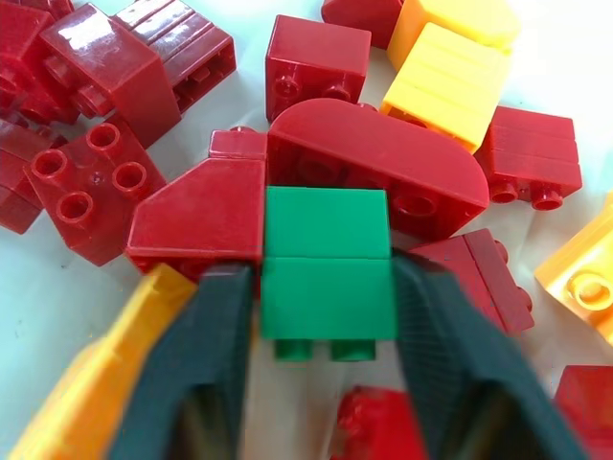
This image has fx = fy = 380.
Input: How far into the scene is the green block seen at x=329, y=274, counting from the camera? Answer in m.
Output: roughly 0.088 meters
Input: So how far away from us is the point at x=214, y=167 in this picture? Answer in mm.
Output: roughly 95 millimeters
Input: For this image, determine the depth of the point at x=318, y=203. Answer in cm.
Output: roughly 9.5 centimeters
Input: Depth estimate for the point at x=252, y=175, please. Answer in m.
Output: roughly 0.094 meters
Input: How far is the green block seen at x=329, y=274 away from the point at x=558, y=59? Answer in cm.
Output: roughly 14.8 centimeters
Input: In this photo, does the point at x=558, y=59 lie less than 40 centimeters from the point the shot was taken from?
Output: yes
